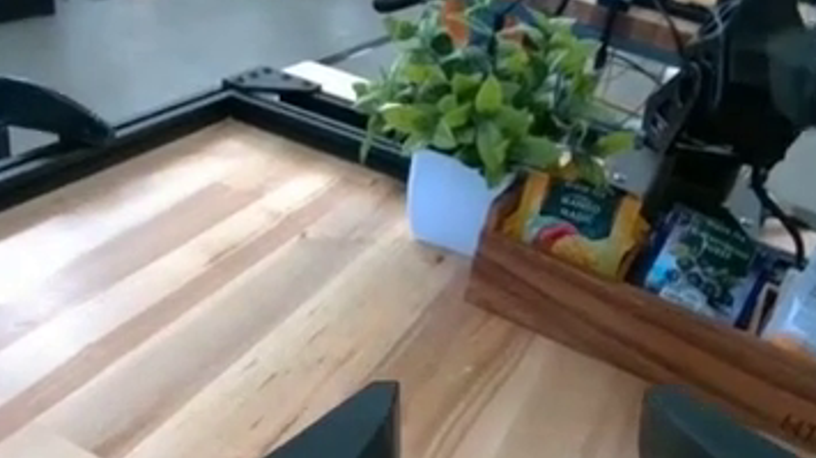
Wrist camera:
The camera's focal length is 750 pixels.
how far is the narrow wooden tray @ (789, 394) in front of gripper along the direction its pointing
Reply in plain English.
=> 26.4 centimetres along the approach axis.
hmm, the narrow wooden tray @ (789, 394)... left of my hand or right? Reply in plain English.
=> It's right for the narrow wooden tray @ (789, 394).
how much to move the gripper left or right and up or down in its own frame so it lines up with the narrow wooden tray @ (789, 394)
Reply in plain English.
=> The gripper should go 16.3 centimetres to the right and 13.4 centimetres down.
